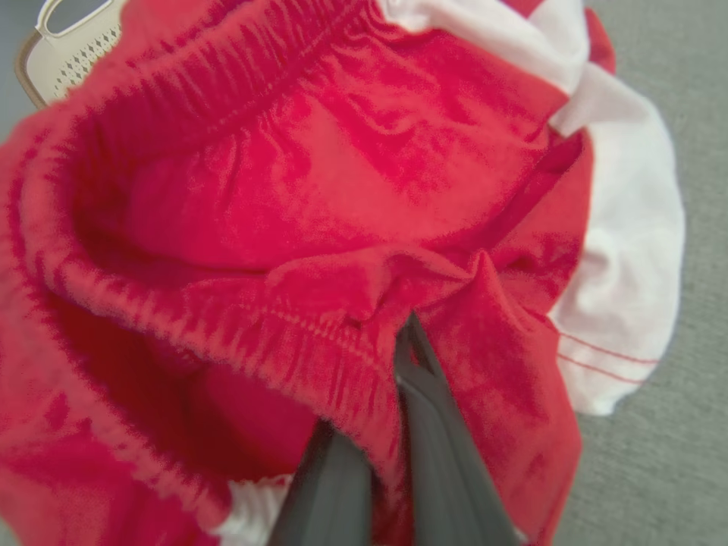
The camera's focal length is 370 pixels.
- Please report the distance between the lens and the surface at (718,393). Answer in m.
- I'd say 0.098m.
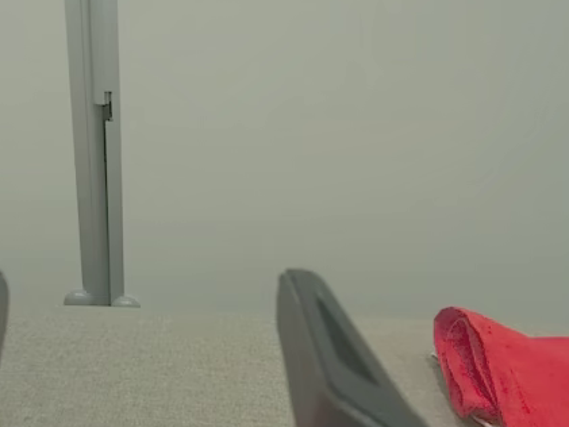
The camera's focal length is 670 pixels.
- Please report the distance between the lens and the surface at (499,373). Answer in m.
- I'd say 0.397m.
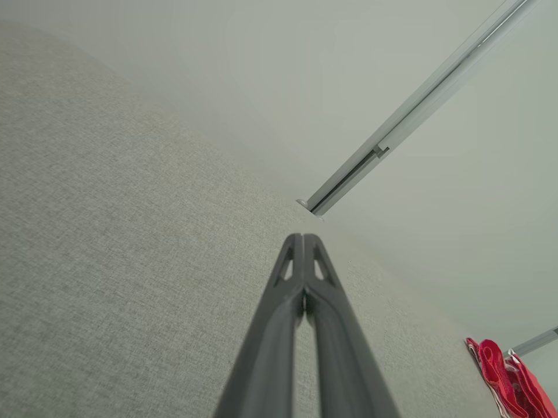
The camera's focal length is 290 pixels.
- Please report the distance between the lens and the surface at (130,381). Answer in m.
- I'd say 0.163m.
